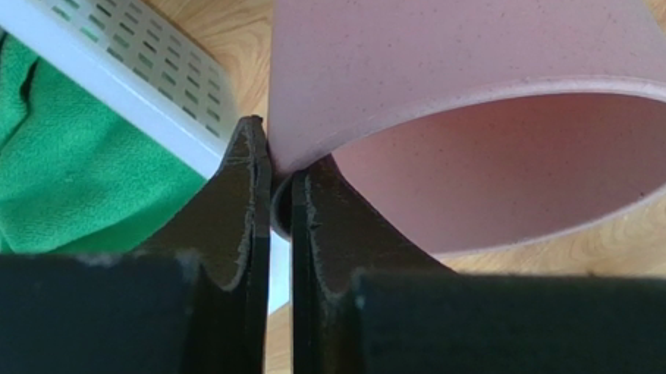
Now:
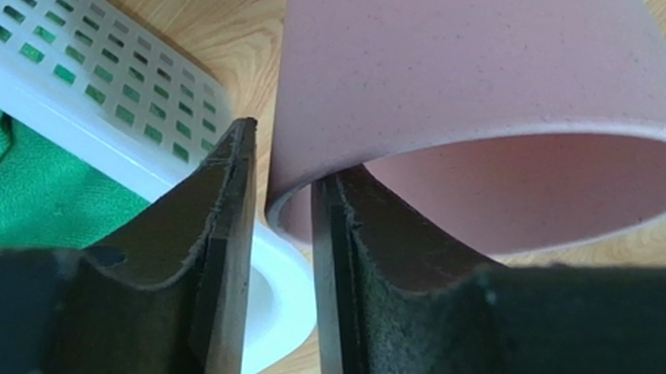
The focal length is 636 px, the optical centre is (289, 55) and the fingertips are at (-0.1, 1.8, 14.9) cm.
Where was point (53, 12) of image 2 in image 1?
out of view
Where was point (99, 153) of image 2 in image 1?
[126, 101]
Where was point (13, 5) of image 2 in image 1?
out of view
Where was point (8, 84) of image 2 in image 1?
[49, 31]
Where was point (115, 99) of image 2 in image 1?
[131, 62]
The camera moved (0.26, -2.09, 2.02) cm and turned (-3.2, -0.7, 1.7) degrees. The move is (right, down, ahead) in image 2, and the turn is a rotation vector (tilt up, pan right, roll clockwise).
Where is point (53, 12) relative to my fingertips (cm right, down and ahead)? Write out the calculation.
In image 1: out of view, so can't triangulate
Depth ~ 20.4 cm
Right of the camera = (x - centre x) * depth / focal length = (53 - 289) * 20.4 / 636 = -7.6 cm
Down from the camera = (y - centre y) * depth / focal length = (12 - 55) * 20.4 / 636 = -1.4 cm
From the fingertips = (right, down, depth) - fingertips = (-7.6, -1.4, 20.4) - (-0.1, 1.8, 14.9) = (-7.5, -3.2, 5.5) cm
If I closed now, would that point be between the fingertips? no
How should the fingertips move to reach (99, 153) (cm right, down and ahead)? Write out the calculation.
In image 1: (126, 101)
Lens distortion: small
Corrected for the turn = (126, 101) rotated by (3.2, 0.7, -1.7) degrees = (136, 70)
Parallax in y = 70 - 153 = -83 px
Pixels from centre = 70 - 55 = 15 px
Depth = (focal length * move down - pixels from centre * move ahead) / parallax = (636 * (-2.09) - 15 * 2.02) / (-83) = (-1329.24 - 30.3) / (-83) = -1359.54 / (-83) = 16.4 cm
Right of the camera = (x - centre x) * depth / focal length = (99 - 289) * 16.4 / 636 = -4.9 cm
Down from the camera = (y - centre y) * depth / focal length = (153 - 55) * 16.4 / 636 = 2.5 cm
From the fingertips = (right, down, depth) - fingertips = (-4.9, 2.5, 16.4) - (-0.1, 1.8, 14.9) = (-4.8, 0.7, 1.5) cm
If I closed now, would that point be between the fingertips? maybe
